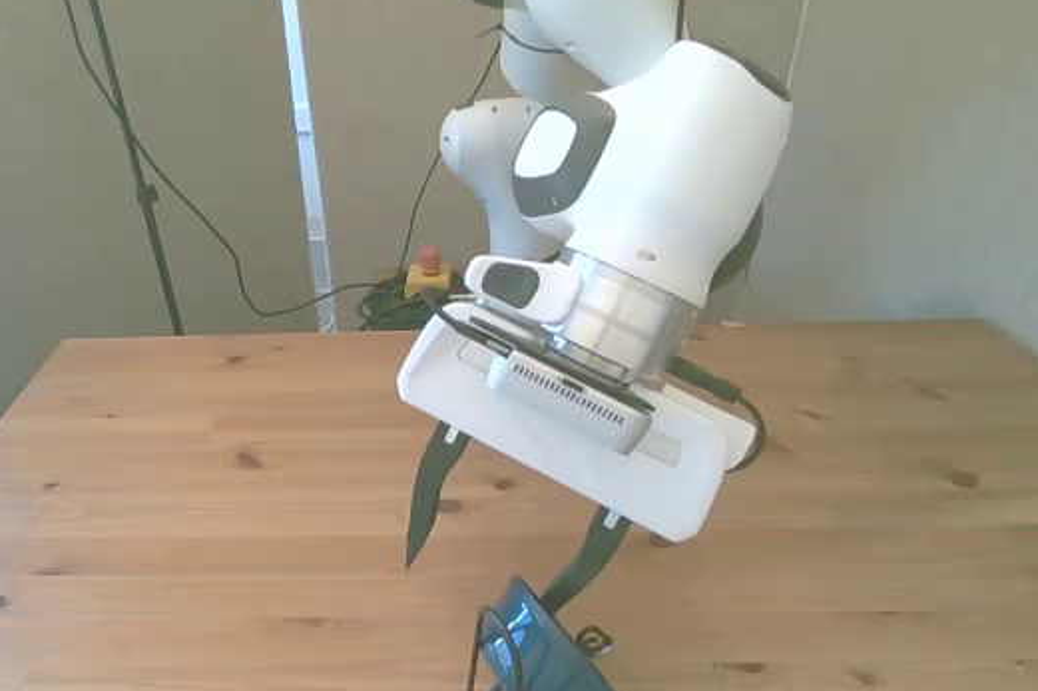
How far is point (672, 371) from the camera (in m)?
0.449
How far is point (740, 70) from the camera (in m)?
0.397
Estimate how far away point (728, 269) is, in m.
0.521
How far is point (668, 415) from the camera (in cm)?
43.9
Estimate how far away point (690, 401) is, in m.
0.449
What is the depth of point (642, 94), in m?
0.427
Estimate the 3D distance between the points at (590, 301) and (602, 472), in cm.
10.2
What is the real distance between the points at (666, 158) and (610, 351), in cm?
10.3
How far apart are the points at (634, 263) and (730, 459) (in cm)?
12.8
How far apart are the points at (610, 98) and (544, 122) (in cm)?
4.3
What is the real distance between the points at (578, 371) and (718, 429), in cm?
8.3
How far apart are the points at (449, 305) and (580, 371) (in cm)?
8.6
